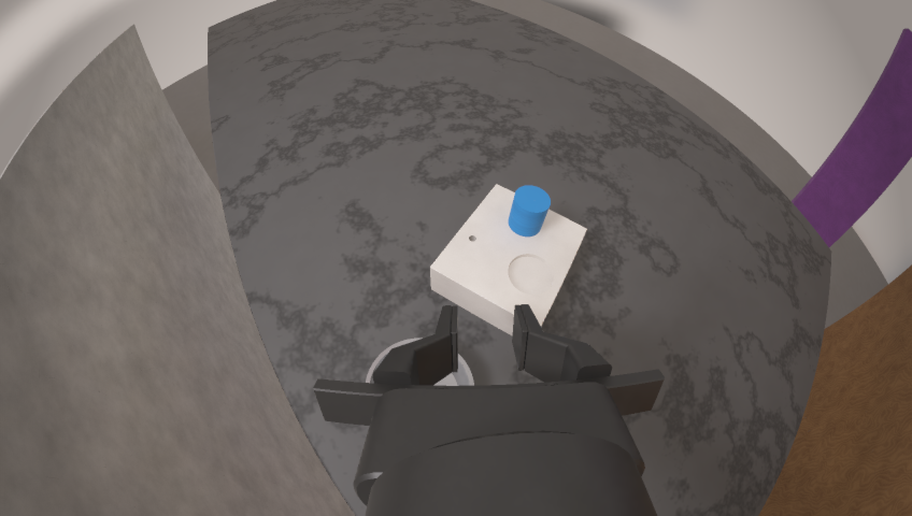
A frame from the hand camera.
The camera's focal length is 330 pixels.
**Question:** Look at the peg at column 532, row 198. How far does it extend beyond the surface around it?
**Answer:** 3.0 cm

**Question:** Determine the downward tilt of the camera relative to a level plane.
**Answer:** 57 degrees

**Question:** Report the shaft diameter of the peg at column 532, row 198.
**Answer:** 2.8 cm

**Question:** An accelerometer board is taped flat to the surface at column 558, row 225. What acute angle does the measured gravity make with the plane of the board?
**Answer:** 90 degrees

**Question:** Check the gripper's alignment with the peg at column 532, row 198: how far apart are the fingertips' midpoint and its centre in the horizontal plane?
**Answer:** 12.0 cm

